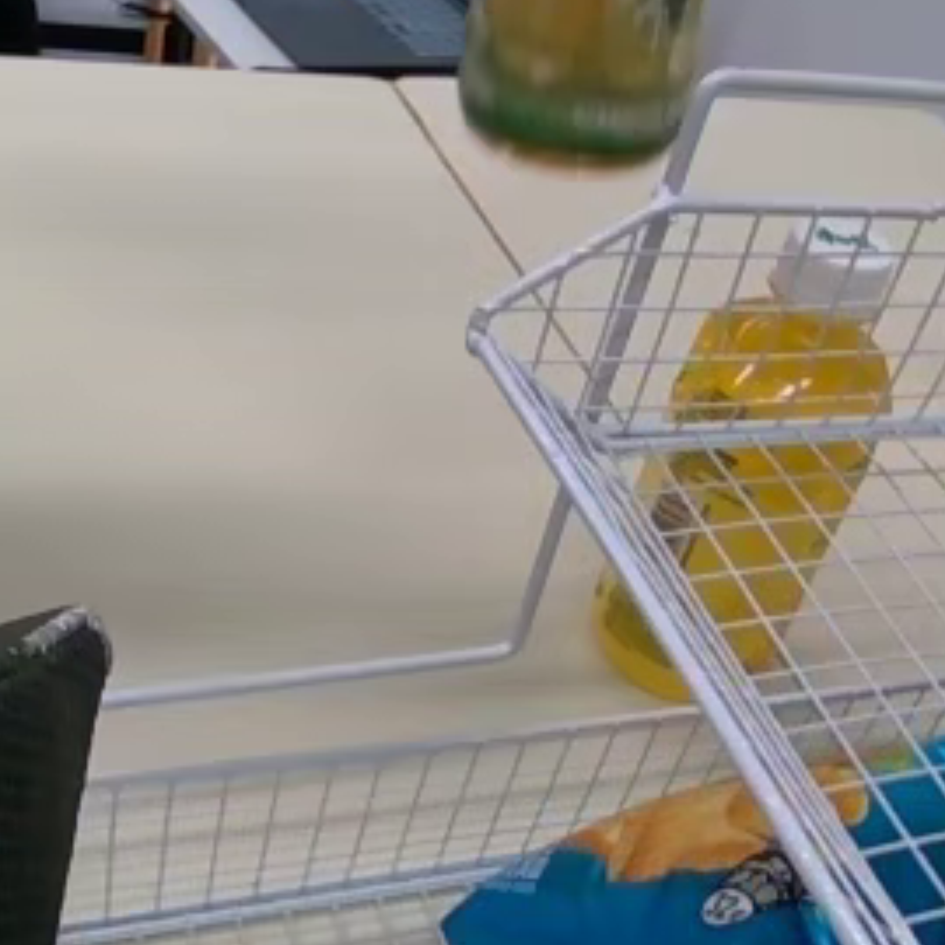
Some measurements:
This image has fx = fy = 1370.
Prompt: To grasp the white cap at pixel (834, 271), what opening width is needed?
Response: roughly 31 mm

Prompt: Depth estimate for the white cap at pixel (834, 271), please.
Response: roughly 349 mm

